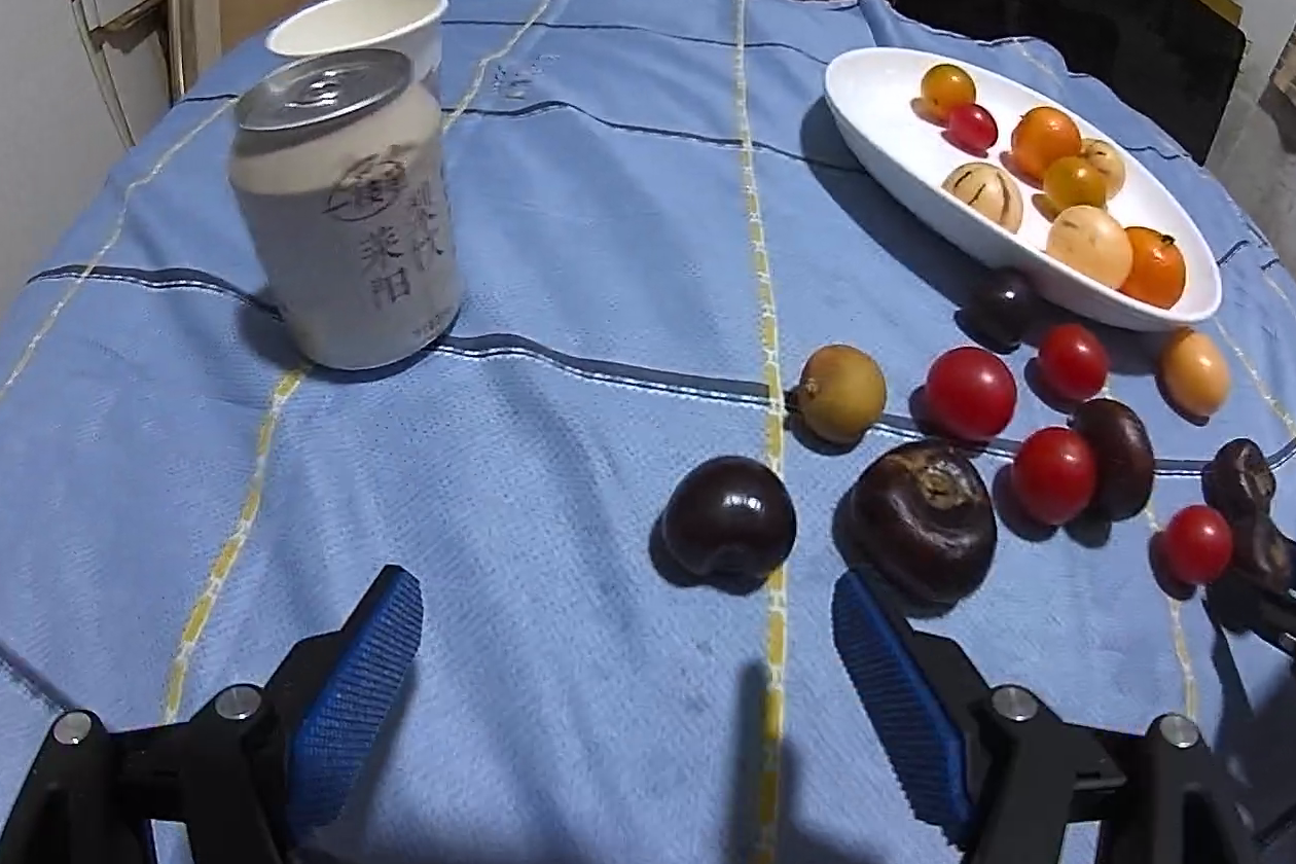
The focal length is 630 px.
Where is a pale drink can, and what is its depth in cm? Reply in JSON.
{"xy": [348, 209], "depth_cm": 14.6}
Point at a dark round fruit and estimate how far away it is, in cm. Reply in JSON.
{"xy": [728, 523], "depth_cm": 14.8}
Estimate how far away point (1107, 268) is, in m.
0.21
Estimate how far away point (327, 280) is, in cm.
16.2
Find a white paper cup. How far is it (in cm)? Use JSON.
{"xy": [363, 29], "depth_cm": 20.6}
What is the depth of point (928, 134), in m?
0.32
